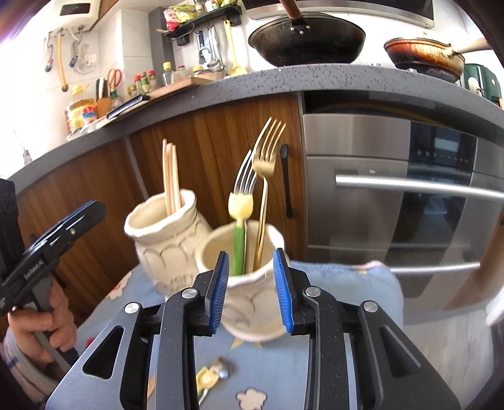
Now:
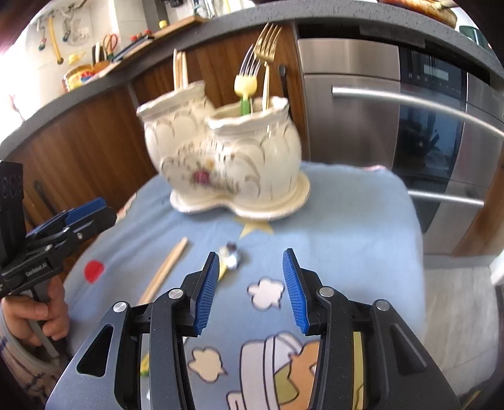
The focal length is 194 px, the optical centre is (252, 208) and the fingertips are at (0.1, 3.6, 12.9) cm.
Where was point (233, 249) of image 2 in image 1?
[224, 362]
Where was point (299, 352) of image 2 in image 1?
out of view
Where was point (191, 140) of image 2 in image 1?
[183, 273]
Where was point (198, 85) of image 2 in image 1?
[187, 211]
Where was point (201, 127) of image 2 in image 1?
[193, 259]
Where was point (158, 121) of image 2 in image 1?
[147, 249]
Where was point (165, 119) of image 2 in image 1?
[155, 250]
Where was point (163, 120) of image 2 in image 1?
[153, 250]
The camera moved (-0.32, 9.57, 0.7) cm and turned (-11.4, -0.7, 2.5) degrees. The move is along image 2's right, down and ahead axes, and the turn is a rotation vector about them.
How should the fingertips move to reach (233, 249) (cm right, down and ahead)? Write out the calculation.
Same point in image 1: (224, 362)
Lens distortion: too large to triangulate
Depth by eye ≈ 18.7 cm
Right of the camera = (x − centre x) × depth ÷ focal length = (233 − 252) × 18.7 ÷ 194 = -1.8 cm
Down from the camera = (y − centre y) × depth ÷ focal length = (249 − 208) × 18.7 ÷ 194 = 4.0 cm
From the fingertips = (right, down, depth) − fingertips = (-1.8, 4.0, 18.7) − (0.1, 3.6, 12.9) = (-1.9, 0.4, 5.8) cm
Would the fingertips close on that exact spot? no
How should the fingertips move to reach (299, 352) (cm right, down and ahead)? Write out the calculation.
Same point in image 1: out of view, so can't triangulate
Depth by eye ≈ 11.0 cm
Right of the camera ≈ 3.4 cm
Down from the camera ≈ 10.4 cm
From the fingertips = (right, down, depth) − fingertips = (3.4, 10.4, 11.0) − (0.1, 3.6, 12.9) = (3.3, 6.8, -1.9) cm
Would the fingertips close on that exact spot? no
